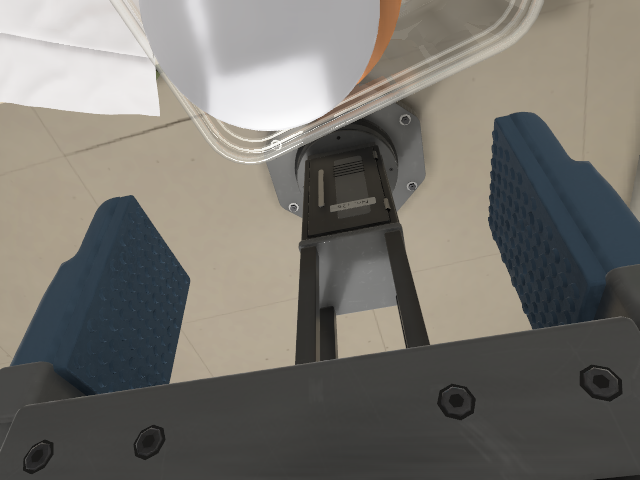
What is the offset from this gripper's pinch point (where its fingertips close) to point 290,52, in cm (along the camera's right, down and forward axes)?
(-1.0, -5.3, 2.1)

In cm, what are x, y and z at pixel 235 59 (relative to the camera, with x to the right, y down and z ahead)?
(-2.8, -6.0, 15.3)

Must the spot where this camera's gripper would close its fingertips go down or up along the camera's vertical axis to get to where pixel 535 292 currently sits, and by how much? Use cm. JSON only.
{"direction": "down", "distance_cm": 2.0}

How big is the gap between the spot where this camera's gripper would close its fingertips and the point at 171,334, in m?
0.055

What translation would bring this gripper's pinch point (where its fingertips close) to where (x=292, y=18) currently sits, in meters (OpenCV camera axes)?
(-0.009, -0.062, 0.015)

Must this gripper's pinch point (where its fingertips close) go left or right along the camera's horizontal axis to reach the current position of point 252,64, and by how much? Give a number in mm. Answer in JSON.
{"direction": "left", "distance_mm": 23}

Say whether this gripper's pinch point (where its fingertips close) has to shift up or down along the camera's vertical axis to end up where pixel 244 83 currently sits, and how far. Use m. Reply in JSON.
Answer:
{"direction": "up", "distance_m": 0.045}

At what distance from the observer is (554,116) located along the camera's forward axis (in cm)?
109.3

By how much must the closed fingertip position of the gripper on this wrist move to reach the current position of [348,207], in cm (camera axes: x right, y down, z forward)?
(4.9, -4.8, 66.5)

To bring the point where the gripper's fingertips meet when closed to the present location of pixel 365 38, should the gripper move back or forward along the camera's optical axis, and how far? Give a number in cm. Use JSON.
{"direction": "forward", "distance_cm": 1.8}

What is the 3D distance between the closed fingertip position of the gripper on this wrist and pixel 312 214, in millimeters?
678

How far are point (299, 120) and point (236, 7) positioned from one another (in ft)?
0.135

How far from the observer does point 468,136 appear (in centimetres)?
112.2

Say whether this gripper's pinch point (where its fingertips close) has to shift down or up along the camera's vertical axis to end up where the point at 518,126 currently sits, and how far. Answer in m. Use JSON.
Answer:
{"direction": "up", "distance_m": 0.018}

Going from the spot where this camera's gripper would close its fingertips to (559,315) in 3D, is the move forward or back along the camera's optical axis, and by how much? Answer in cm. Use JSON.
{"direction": "back", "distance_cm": 4.0}

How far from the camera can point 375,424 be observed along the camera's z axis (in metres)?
0.060

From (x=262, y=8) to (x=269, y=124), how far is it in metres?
0.038

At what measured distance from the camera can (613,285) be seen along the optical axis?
7.3 cm

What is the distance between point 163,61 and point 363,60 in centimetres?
6.7

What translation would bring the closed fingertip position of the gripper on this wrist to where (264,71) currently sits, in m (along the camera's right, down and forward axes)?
(-0.019, -0.048, 0.024)
